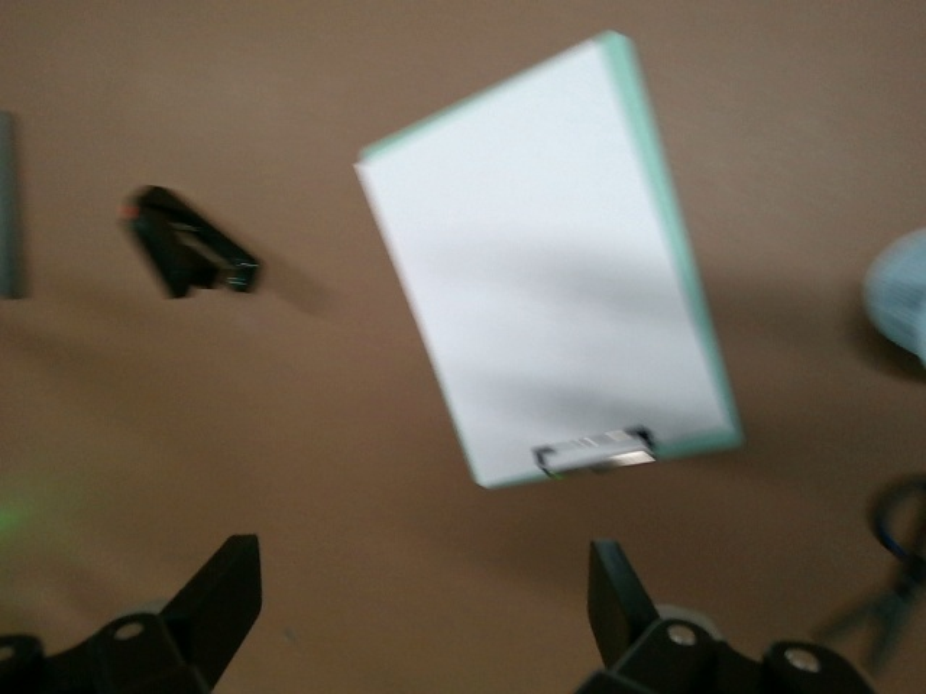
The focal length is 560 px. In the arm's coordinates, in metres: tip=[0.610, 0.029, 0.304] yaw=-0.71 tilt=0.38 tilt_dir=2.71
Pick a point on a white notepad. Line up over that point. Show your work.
White notepad: at (525, 208)
Where the gripper would land: (587, 346)
Error right in the image ~ -0.050 m
Error up in the image ~ 0.106 m
Image right, in the arm's axes = (cos(yaw), sin(yaw)) = (cos(-0.71), sin(-0.71)) = (0.758, -0.652)
Image up, in the arm's axes = (-sin(yaw), cos(yaw)) = (0.652, 0.758)
Move = error right * image right + error up * image up = -0.050 * (0.758, -0.652) + 0.106 * (0.652, 0.758) = (0.031, 0.113) m
Goal = tip + move = (0.610, 0.029) + (0.031, 0.113) = (0.641, 0.142) m
Distance to move = sqrt(0.031**2 + 0.113**2) = 0.117 m
Already lined up (within 0.02 m)? 0.117 >= 0.02, so no
